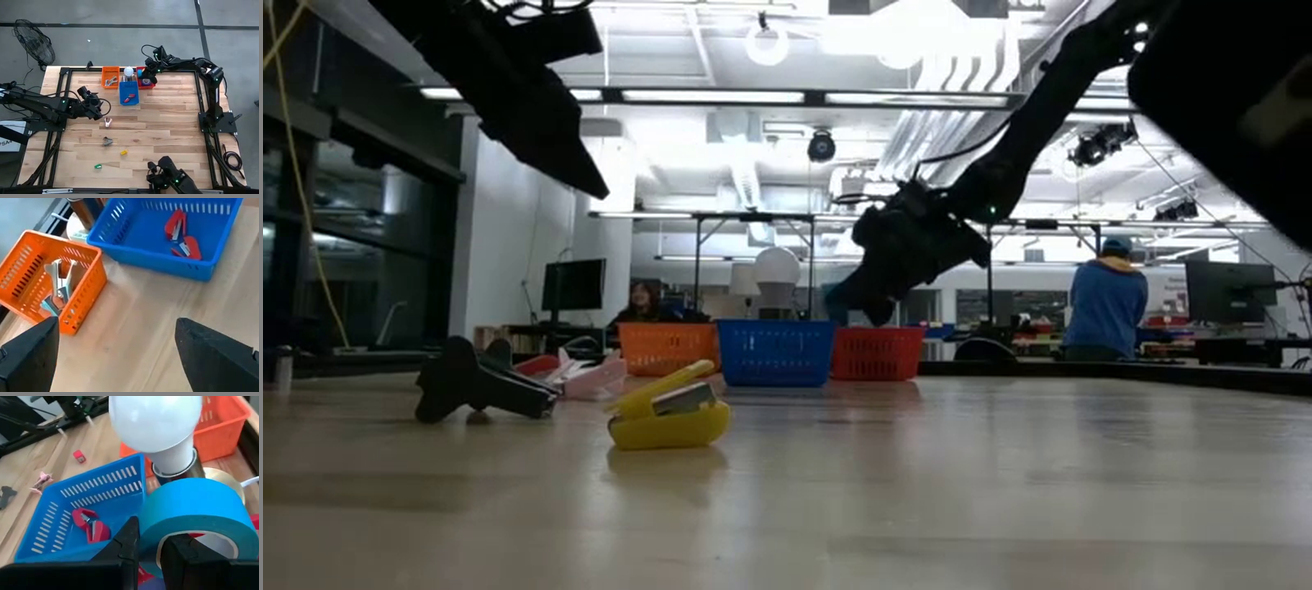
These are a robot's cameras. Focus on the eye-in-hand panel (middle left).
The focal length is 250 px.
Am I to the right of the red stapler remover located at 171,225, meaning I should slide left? Nope
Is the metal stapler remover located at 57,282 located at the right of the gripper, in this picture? Nope
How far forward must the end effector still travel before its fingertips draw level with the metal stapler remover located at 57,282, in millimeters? About 230 mm
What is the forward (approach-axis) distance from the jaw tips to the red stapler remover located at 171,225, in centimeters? About 22.1 cm
